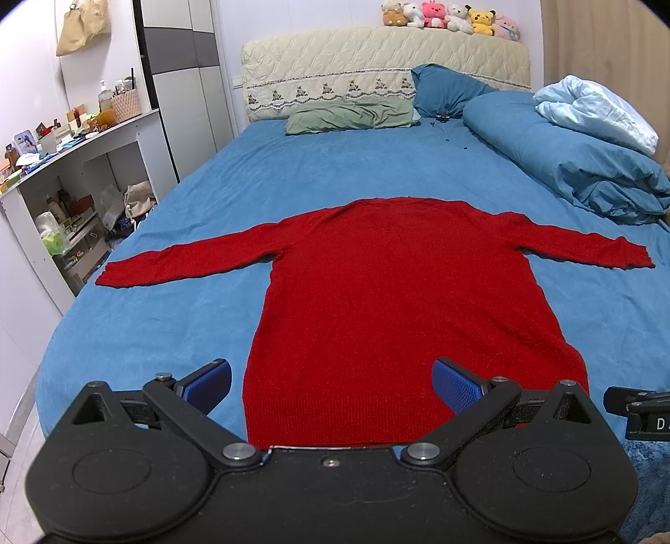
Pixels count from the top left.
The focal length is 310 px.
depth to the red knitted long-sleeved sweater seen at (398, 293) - 43.0cm
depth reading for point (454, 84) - 138.0cm
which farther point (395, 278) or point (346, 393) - point (395, 278)
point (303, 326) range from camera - 39.3cm
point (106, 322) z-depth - 40.9cm
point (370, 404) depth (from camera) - 29.9cm
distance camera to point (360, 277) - 47.0cm
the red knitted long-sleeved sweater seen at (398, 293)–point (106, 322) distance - 46.4cm
